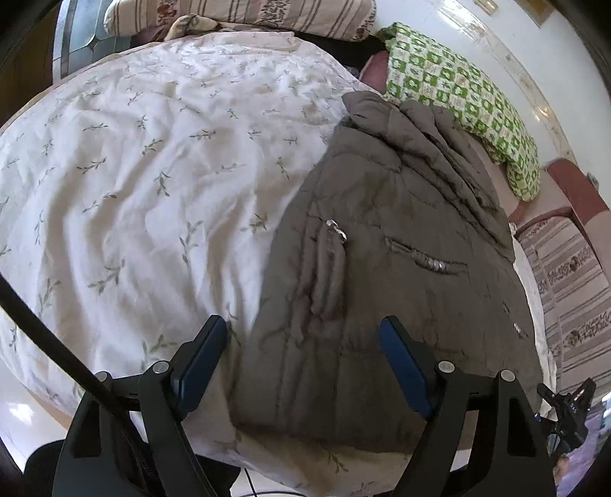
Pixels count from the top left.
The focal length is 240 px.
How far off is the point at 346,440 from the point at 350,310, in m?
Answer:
0.069 m.
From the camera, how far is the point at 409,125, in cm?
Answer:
30.2 cm.
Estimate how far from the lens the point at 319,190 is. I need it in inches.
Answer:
7.1 in.
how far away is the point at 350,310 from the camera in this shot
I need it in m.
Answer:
0.122 m.
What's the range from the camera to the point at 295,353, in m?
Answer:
0.096 m.
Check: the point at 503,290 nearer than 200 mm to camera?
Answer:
No.
